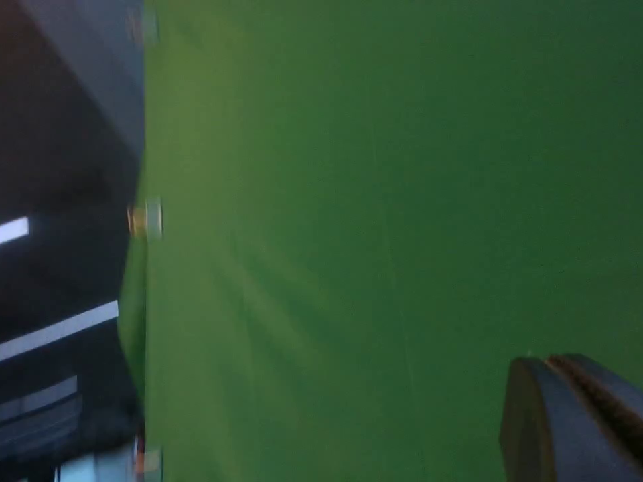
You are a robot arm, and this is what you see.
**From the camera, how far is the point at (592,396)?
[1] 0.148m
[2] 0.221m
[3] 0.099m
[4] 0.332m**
[3]

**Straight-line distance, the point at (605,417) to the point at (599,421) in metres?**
0.002m

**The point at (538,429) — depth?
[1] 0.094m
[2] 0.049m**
[1]

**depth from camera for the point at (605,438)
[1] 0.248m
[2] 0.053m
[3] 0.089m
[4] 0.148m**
[3]

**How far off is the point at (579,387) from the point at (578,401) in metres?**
0.005m

